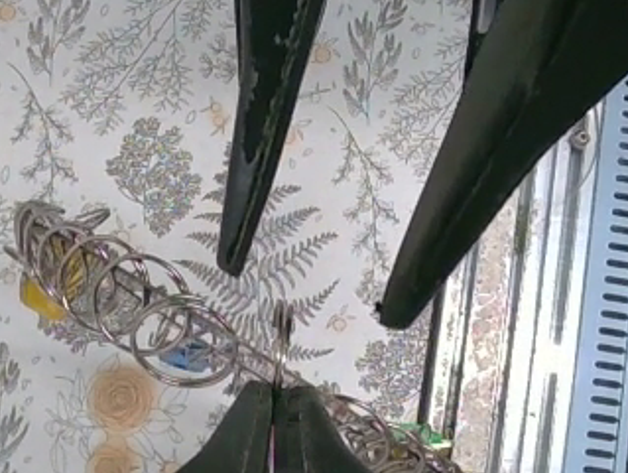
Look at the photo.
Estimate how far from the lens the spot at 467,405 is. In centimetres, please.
47.1 cm
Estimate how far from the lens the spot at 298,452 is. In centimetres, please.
10.1 cm
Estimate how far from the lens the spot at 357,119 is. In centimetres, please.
50.1 cm
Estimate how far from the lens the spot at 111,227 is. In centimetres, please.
47.1 cm
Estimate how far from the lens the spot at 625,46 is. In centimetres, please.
10.7 cm
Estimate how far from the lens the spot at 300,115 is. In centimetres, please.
49.8 cm
